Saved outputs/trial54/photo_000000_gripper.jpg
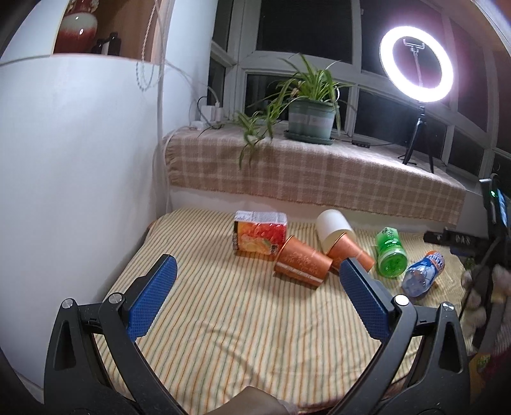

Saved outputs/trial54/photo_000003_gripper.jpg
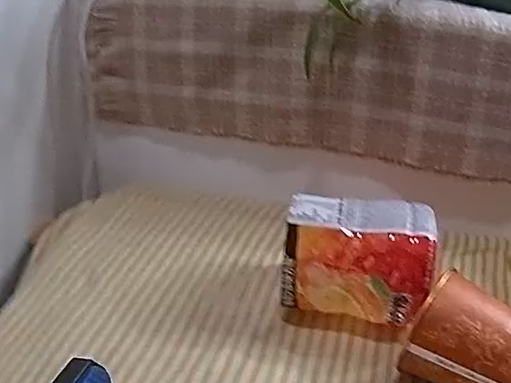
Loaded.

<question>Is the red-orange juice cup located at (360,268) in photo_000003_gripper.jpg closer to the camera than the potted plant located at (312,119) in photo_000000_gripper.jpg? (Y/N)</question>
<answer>Y</answer>
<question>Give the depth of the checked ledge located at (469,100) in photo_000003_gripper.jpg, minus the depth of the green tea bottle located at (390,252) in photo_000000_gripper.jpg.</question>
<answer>124mm</answer>
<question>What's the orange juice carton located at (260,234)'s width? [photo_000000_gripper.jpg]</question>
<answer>~91mm</answer>
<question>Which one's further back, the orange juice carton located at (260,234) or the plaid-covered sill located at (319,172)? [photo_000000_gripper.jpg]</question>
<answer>The plaid-covered sill</answer>
